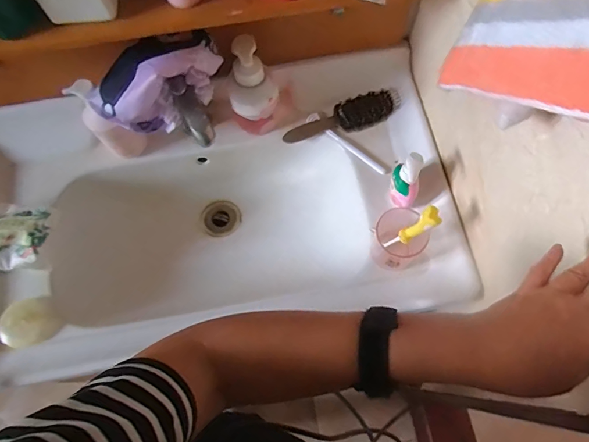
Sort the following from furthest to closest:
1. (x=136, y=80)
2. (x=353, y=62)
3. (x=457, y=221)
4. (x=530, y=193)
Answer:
(x=353, y=62) → (x=457, y=221) → (x=136, y=80) → (x=530, y=193)

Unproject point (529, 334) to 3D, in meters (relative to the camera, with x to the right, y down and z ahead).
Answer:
(0.169, 0.082, 0.299)

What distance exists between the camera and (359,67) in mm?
761

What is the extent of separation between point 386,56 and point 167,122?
1.316ft

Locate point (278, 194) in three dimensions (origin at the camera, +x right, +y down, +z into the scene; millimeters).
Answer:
(-31, -52, 824)

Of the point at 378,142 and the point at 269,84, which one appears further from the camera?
the point at 378,142

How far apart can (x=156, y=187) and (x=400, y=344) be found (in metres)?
0.618

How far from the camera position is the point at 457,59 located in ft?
1.365

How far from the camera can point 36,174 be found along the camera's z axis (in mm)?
757

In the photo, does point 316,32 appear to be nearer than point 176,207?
Yes

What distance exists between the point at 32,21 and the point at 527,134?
0.601 meters

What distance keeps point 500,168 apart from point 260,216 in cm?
45.1

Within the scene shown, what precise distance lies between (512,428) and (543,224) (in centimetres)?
92.9

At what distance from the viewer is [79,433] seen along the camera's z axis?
0.799 ft

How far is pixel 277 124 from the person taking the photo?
75.7 centimetres

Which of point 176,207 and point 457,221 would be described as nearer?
point 457,221

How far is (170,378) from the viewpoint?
303 mm

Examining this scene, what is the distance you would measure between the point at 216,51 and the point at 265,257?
373mm

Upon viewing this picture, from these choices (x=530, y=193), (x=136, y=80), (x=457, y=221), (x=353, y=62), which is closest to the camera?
(x=530, y=193)

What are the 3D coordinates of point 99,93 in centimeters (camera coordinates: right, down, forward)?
(-26.9, -17.7, 58.8)

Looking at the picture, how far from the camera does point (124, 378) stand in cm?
29.1

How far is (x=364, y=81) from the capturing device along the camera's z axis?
2.524ft

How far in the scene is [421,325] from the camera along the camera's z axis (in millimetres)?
309
